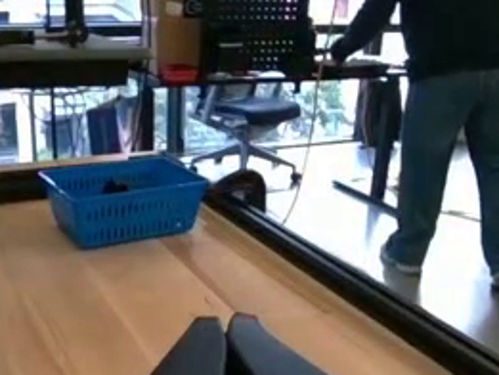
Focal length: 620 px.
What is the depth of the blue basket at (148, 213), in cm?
62.8
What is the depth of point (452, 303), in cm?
235.9
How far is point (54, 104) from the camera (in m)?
3.429
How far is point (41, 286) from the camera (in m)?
0.535
